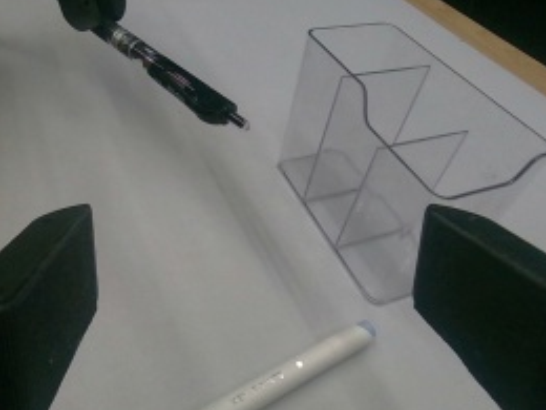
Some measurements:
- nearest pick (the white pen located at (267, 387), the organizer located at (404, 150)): the white pen
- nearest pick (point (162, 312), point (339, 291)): point (162, 312)
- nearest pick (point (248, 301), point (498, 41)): point (248, 301)
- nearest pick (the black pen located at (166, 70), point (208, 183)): the black pen located at (166, 70)
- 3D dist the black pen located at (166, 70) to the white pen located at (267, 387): 158 millimeters
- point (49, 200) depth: 270 millimeters
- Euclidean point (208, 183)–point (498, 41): 488 millimeters
